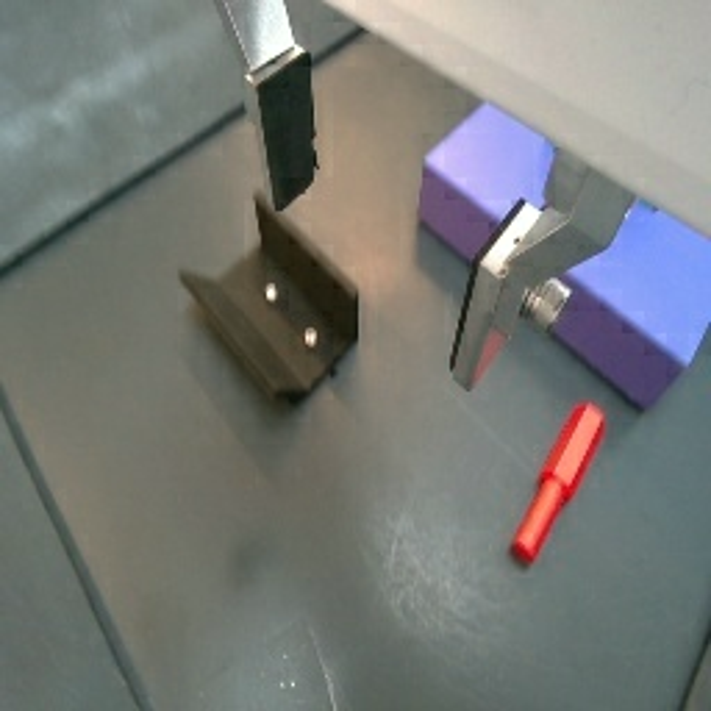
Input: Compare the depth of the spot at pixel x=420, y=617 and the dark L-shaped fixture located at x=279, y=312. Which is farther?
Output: the dark L-shaped fixture located at x=279, y=312
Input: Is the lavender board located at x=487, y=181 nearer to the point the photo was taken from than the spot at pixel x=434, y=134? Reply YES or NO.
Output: YES
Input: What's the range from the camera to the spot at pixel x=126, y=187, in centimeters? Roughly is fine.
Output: 44 cm
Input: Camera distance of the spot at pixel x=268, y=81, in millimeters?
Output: 139 mm
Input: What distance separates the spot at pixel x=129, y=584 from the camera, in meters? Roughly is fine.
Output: 0.28 m
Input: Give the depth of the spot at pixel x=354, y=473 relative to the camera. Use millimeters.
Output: 312 mm
